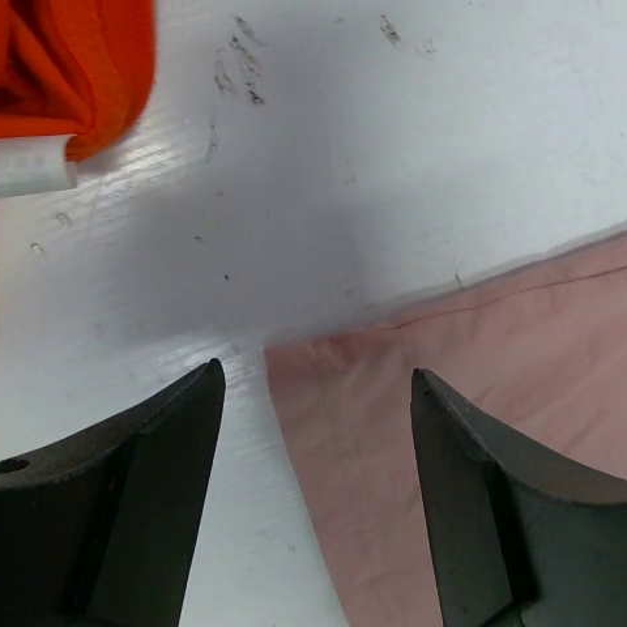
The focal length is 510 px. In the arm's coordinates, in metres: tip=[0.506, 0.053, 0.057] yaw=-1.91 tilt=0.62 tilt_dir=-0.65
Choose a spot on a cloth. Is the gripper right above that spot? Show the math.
Cloth: pixel (12, 68)
Spot straight below the gripper: (298, 334)
Offset right in the image: about -0.072 m
Offset up in the image: about 0.082 m
Image right, in the arm's axes = (cos(yaw), sin(yaw)) = (cos(-1.91), sin(-1.91)) = (-0.333, -0.943)
Image up, in the arm's axes = (-sin(yaw), cos(yaw)) = (0.943, -0.333)
Move = offset right * image right + offset up * image up = -0.072 * (-0.333, -0.943) + 0.082 * (0.943, -0.333) = (0.101, 0.041) m
Target = tip + move = (0.506, 0.053) + (0.101, 0.041) = (0.607, 0.094) m
Distance to move = sqrt(0.101^2 + 0.041^2) = 0.109 m
Lined up (within 0.02 m)? 0.109 >= 0.02, so no
